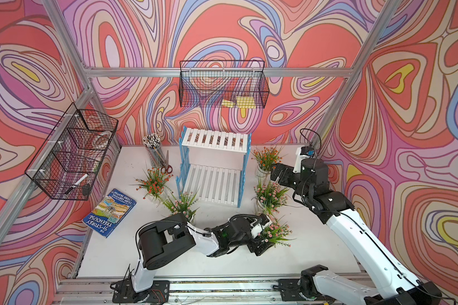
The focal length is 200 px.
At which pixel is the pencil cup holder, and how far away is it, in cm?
(151, 141), 98.6 cm
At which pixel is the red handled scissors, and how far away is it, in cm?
(167, 169), 111.1 cm
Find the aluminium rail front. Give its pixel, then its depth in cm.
(258, 299), 74.0 cm
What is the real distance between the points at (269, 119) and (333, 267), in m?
0.767
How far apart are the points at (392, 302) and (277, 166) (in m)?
0.408
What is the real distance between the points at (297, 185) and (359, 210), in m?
0.490
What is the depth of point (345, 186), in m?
0.996
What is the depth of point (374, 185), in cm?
81.8
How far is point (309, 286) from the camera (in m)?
0.662
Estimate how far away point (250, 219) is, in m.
0.808
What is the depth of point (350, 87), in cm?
95.8
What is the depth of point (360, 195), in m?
0.895
